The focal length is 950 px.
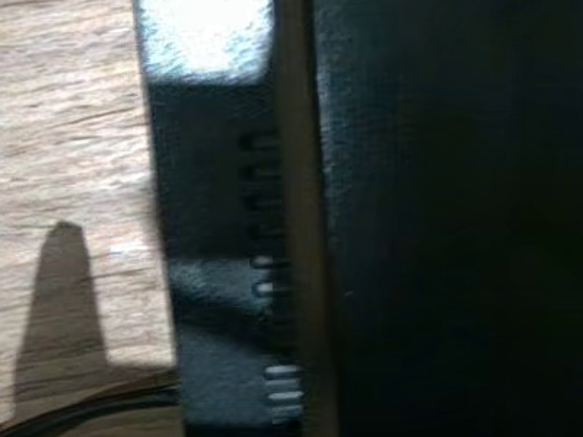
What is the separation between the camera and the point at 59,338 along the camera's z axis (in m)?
0.183

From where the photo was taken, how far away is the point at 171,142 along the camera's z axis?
138mm

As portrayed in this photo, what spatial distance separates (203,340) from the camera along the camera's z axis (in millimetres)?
135

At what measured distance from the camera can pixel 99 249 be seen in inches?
7.16

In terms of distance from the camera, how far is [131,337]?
0.601ft

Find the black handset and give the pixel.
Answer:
(474, 302)

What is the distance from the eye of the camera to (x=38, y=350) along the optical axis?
183 mm

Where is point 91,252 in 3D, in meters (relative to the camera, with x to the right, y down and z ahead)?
(-0.039, 0.007, 0.182)

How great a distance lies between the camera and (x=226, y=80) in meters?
0.137

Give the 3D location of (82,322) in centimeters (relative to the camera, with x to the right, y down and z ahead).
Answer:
(-4.1, 2.0, 18.3)

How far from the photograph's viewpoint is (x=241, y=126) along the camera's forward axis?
0.137m
